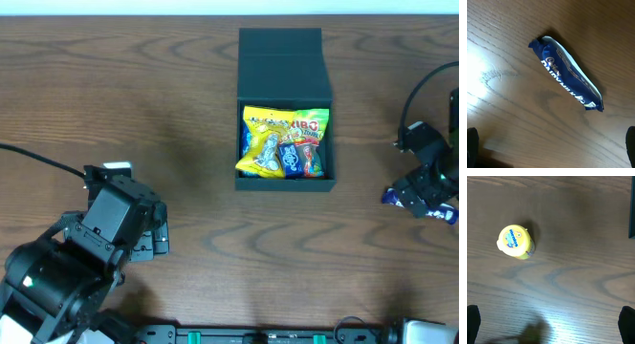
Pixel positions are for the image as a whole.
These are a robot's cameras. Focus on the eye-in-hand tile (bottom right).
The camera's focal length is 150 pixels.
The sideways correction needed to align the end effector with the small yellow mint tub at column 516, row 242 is 0.054 m left.
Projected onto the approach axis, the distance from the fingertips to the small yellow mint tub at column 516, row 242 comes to 0.178 m.
